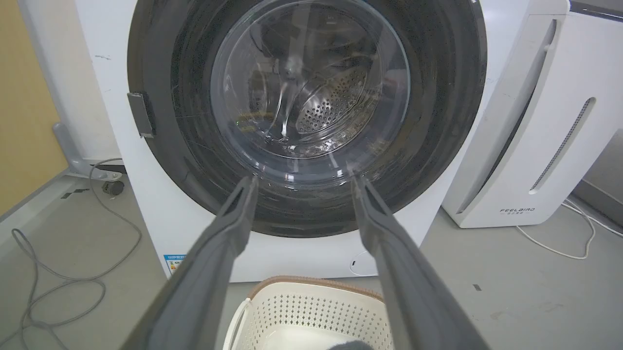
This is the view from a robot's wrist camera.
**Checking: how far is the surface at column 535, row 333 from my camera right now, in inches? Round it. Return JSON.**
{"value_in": 21}

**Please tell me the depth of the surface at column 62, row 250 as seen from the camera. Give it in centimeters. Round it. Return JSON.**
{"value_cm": 65}

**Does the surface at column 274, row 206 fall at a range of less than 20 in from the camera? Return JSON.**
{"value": true}

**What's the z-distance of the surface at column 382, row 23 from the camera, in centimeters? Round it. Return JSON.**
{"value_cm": 33}

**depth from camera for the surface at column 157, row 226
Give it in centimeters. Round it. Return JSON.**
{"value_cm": 46}

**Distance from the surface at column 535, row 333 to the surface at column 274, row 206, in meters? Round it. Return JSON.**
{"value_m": 0.71}

